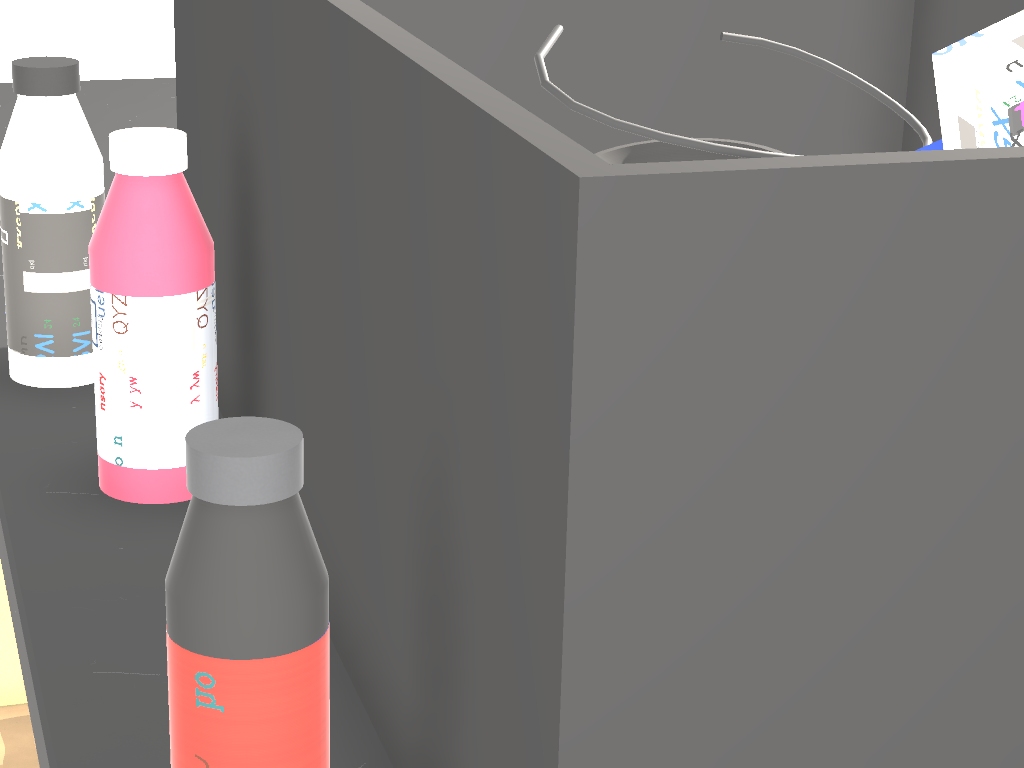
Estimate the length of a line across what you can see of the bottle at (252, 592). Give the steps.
Real size ≈ 4.2 cm
Edges: (165, 594), (328, 591)
Size in the image = √((328 - 165)² + (594 - 591)²) = 163 px
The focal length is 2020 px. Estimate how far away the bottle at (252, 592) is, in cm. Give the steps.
Distance from the camera = focal length × real size / size in the image = 2020 × 4.2 / 163 = 52.0 cm
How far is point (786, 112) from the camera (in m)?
1.069
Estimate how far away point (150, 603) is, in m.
0.724
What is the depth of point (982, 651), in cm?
47.7
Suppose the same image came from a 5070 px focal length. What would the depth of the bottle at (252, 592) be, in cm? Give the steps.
Distance from the camera = focal length × real size / size in the image = 5070 × 4.2 / 163 = 130.6 cm
